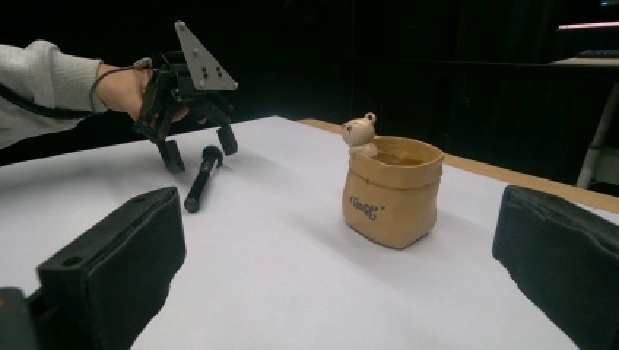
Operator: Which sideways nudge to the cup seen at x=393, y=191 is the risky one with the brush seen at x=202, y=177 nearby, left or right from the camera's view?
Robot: Left.
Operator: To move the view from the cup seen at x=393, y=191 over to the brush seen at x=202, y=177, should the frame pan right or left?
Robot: Left.
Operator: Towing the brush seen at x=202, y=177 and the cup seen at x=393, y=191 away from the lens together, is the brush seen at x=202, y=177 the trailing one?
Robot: No.
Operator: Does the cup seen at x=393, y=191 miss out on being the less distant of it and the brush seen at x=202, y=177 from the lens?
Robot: No.
